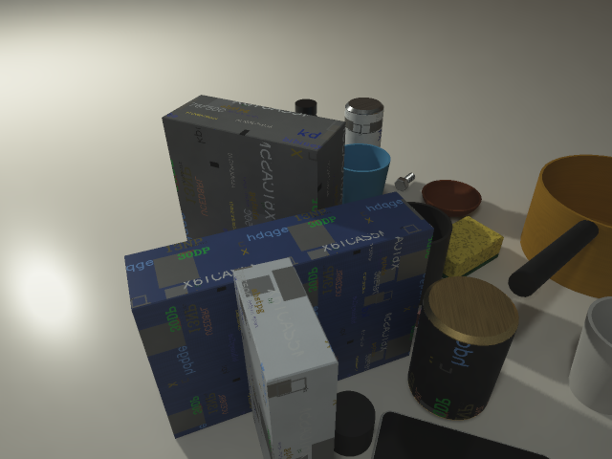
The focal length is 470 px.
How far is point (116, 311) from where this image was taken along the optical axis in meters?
0.520

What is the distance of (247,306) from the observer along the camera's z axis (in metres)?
0.280

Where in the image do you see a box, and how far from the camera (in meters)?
(286, 363), 0.247 meters

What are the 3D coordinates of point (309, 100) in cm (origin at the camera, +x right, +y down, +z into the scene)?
(0.5, -17.5, 63.7)

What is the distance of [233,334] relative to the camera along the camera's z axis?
354 mm

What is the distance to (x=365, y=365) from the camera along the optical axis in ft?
1.469

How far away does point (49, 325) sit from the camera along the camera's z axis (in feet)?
1.654

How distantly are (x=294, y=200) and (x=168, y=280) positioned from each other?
0.458ft

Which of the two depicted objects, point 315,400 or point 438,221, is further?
point 438,221

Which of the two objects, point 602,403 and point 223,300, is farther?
point 602,403

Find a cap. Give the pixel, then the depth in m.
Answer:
[353,424], 0.377 m

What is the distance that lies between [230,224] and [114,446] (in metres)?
0.221

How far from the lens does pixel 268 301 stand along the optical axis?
0.283 m

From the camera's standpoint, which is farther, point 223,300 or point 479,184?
point 479,184

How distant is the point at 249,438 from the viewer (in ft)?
1.315

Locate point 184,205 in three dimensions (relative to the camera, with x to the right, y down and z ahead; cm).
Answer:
(-12.7, -2.5, 48.8)

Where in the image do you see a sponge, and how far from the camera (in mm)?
[470, 248], 549 mm

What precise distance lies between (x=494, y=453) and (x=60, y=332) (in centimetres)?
43.6

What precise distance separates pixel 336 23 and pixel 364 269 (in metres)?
1.341

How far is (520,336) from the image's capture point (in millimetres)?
486

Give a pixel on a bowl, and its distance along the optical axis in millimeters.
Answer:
(451, 197), 686 millimeters
